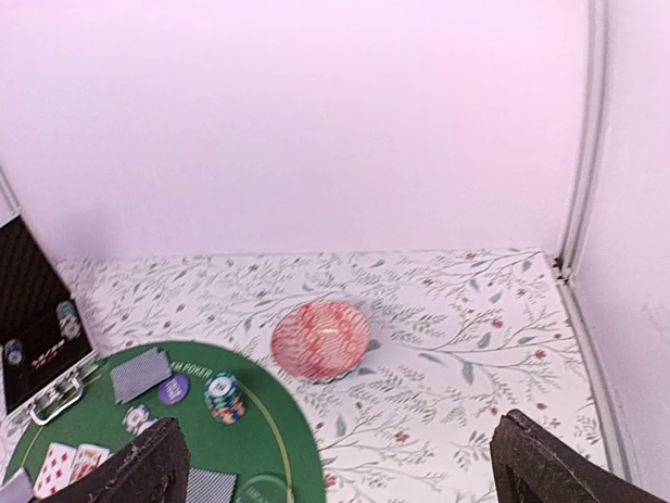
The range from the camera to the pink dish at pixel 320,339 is 46.9 centimetres.
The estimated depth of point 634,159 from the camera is 33.3 centimetres.
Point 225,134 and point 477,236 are 42.9 centimetres apart.
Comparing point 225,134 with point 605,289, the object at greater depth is point 225,134.
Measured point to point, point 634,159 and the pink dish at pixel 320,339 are 46.0 centimetres apart.
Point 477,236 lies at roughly 57.0 centimetres from the camera.
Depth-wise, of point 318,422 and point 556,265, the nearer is point 318,422.
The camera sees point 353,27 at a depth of 41.3 centimetres.
